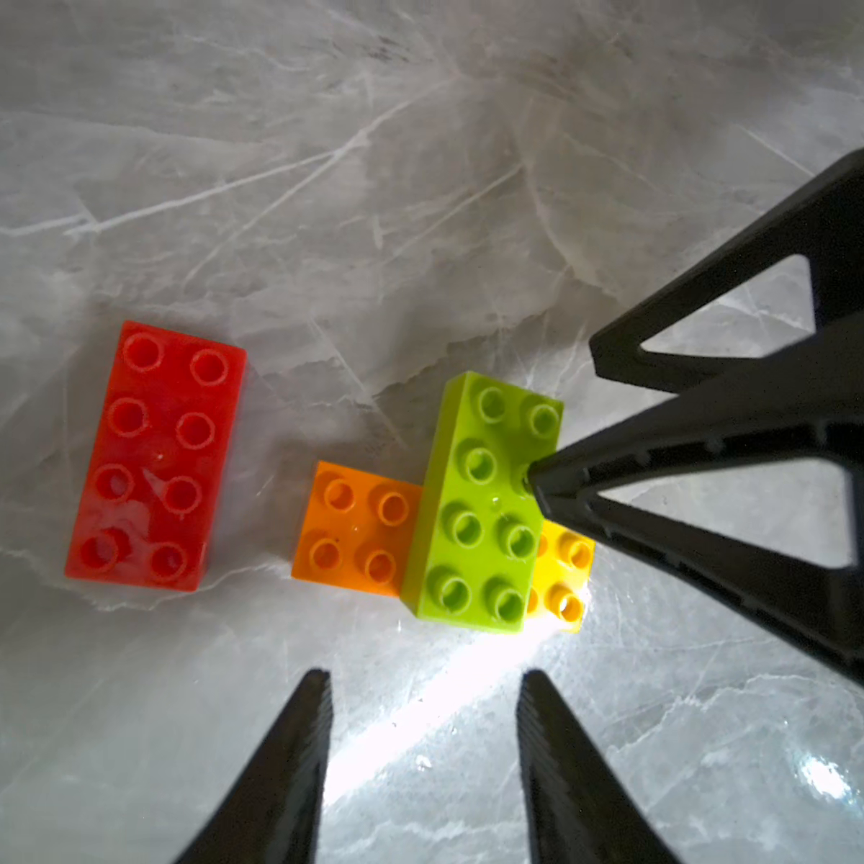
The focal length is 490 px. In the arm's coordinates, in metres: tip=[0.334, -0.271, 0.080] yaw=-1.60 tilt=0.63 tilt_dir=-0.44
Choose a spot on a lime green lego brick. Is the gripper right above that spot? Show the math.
Lime green lego brick: pixel (466, 580)
Going straight down, the gripper lands at: (365, 610)
Gap right in the picture: about 0.021 m
Gap up in the picture: about 0.016 m
Picture right, in the arm's axes = (cos(yaw), sin(yaw)) = (cos(-1.60), sin(-1.60)) = (-0.029, -1.000)
Picture up, in the arm's axes = (-sin(yaw), cos(yaw)) = (1.000, -0.029)
Move = gap right * picture right + gap up * picture up = 0.021 * (-0.029, -1.000) + 0.016 * (1.000, -0.029) = (0.015, -0.021) m
Target = tip + move = (0.334, -0.271) + (0.015, -0.021) = (0.349, -0.292) m
Length of the move = sqrt(0.015^2 + (-0.021)^2) = 0.026 m
Lined up (within 0.02 m)? 0.026 >= 0.02, so no
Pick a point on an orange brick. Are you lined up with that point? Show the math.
Orange brick: pixel (361, 508)
Going straight down, the gripper lands at: (365, 610)
Gap right in the picture: about -0.005 m
Gap up in the picture: about 0.033 m
Picture right, in the arm's axes = (cos(yaw), sin(yaw)) = (cos(-1.60), sin(-1.60)) = (-0.029, -1.000)
Picture up, in the arm's axes = (-sin(yaw), cos(yaw)) = (1.000, -0.029)
Move = gap right * picture right + gap up * picture up = -0.005 * (-0.029, -1.000) + 0.033 * (1.000, -0.029) = (0.033, 0.004) m
Target = tip + move = (0.334, -0.271) + (0.033, 0.004) = (0.367, -0.267) m
Length of the move = sqrt(0.033^2 + 0.004^2) = 0.033 m
Lined up (within 0.02 m)? 0.033 >= 0.02, so no
